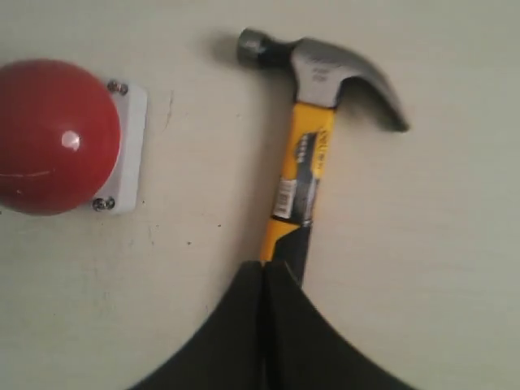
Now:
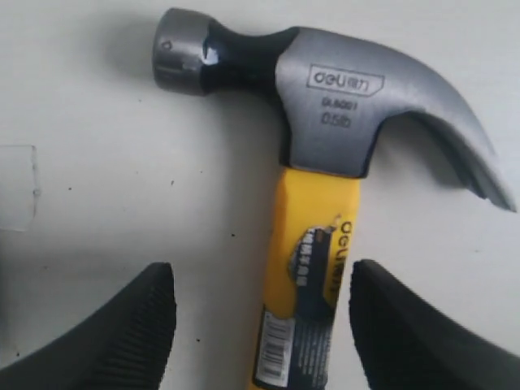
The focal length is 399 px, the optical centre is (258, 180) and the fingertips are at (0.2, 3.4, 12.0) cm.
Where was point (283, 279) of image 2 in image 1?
[290, 159]
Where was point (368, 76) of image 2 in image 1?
[334, 59]
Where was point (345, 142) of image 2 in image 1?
[324, 89]
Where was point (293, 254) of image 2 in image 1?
[296, 146]
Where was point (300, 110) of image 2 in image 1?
[302, 74]
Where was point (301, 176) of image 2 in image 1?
[302, 106]
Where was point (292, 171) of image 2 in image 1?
[298, 104]
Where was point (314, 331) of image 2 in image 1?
[305, 189]
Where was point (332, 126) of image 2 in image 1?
[318, 81]
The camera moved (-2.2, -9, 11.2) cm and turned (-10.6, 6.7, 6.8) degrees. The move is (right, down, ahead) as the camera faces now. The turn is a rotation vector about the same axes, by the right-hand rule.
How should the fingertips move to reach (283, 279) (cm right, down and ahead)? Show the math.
Same point in image 1: (290, 159)
Lens distortion: small
Corrected for the turn = (290, 159) rotated by (10.6, -6.7, -6.8) degrees = (236, 83)
Disparity in y = 83 - 279 = -196 px
Pixels from centre = 83 - 180 = -97 px
Depth = (focal length × move down - pixels from centre × move ahead) / disparity = (399 × (-9) - (-97) × 11.2) / (-196) = (-3591 - (-1086.4)) / (-196) = -2504.6 / (-196) = 12.8 cm
Right of the camera = (x - centre x) × depth / focal length = (283 - 258) × 12.8 / 399 = 0.8 cm
Down from the camera = (y - centre y) × depth / focal length = (279 - 180) × 12.8 / 399 = 3.2 cm
From the fingertips = (right, down, depth) - fingertips = (0.8, 3.2, 12.8) - (0.2, 3.4, 12.0) = (0.6, -0.2, 0.8) cm
Is that point where the fingertips would close? maybe
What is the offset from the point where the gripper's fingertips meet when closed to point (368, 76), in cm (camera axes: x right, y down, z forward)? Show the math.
Same point in image 1: (334, 59)
Lens distortion: small
Corrected for the turn = (334, 59) rotated by (10.6, -6.7, -6.8) degrees = (270, -31)
Disparity in y = -31 - 76 = -107 px
Pixels from centre = -31 - 180 = -211 px
Depth = (focal length × move down - pixels from centre × move ahead) / disparity = (399 × (-9) - (-211) × 11.2) / (-107) = (-3591 - (-2363.2)) / (-107) = -1227.8 / (-107) = 11.5 cm
Right of the camera = (x - centre x) × depth / focal length = (368 - 258) × 11.5 / 399 = 3.2 cm
Down from the camera = (y - centre y) × depth / focal length = (76 - 180) × 11.5 / 399 = -3.0 cm
From the fingertips = (right, down, depth) - fingertips = (3.2, -3.0, 11.5) - (0.2, 3.4, 12.0) = (3.0, -6.4, -0.5) cm
Is that point where the fingertips would close? no
